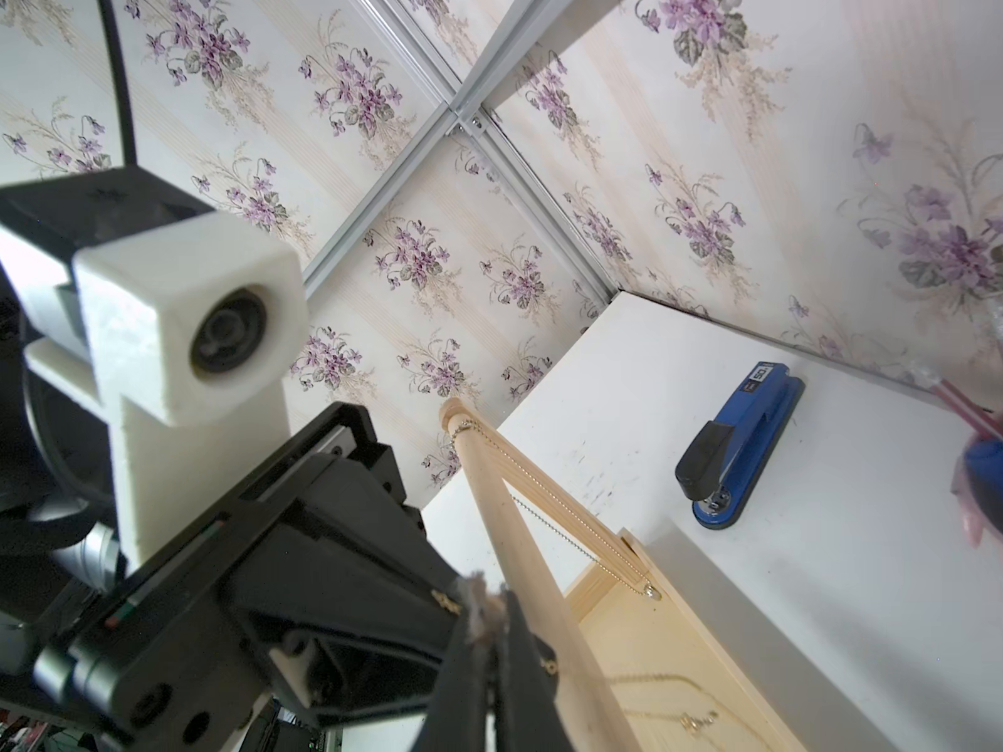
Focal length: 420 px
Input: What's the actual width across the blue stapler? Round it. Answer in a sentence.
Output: The real-world width of the blue stapler is close to 0.06 m.
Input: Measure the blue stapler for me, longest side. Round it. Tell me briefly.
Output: Physically, the blue stapler is about 0.15 m in length.
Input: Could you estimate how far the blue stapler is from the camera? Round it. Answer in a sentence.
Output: The picture puts the blue stapler at a depth of 0.37 m.
